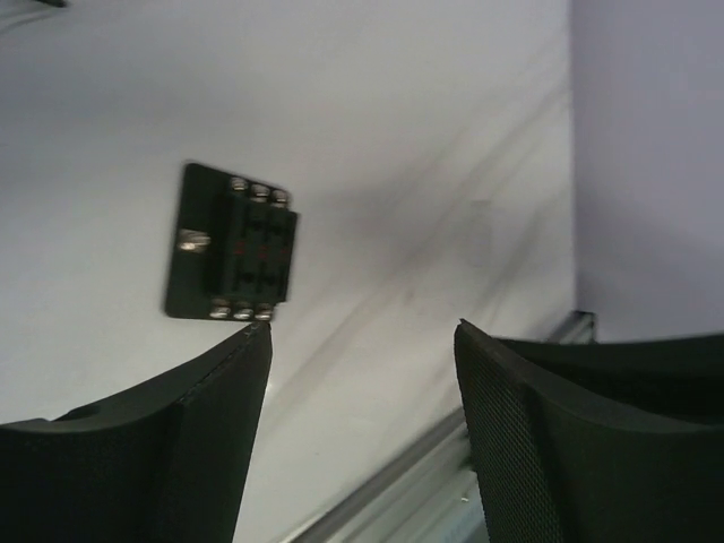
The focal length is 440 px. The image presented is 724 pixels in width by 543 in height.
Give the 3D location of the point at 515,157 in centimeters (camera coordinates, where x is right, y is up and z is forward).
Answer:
(18.0, 13.6, 51.8)

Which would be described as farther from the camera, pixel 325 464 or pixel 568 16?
pixel 568 16

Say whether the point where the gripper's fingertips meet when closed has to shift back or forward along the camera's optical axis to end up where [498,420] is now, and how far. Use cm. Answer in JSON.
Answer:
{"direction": "back", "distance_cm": 4.3}

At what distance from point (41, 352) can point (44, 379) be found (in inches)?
0.50

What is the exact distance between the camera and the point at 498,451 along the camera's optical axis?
10.7 cm

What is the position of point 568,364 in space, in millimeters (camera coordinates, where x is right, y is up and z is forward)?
(98, -43, 208)

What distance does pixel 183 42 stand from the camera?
0.776 feet

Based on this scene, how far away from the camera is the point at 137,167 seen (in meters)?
0.223

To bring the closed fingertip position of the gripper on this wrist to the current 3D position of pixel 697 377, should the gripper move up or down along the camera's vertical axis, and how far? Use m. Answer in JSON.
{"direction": "down", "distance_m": 0.026}

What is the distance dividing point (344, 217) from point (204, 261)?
11.7 centimetres

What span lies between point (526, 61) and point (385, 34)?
0.264 m

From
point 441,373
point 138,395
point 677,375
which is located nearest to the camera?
point 138,395

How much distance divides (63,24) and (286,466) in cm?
27.9

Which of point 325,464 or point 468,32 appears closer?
point 325,464

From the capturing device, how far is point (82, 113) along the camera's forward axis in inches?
8.06

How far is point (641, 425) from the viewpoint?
6.4cm

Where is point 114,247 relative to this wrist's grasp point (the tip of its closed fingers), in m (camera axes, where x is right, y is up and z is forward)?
(-0.116, 0.031, 0.068)

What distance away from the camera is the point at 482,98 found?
0.459 meters

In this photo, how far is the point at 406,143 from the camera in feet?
1.231

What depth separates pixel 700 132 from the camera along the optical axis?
0.560 m

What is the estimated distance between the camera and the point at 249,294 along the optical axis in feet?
0.821

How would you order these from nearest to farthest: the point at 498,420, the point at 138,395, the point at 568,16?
the point at 138,395, the point at 498,420, the point at 568,16

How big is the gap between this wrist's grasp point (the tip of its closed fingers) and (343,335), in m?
0.187

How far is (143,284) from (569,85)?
0.638 m

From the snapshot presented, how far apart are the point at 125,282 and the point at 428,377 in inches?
11.08

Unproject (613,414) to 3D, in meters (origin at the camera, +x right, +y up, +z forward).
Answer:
(0.042, -0.024, 0.073)

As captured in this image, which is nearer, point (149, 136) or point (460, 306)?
point (149, 136)
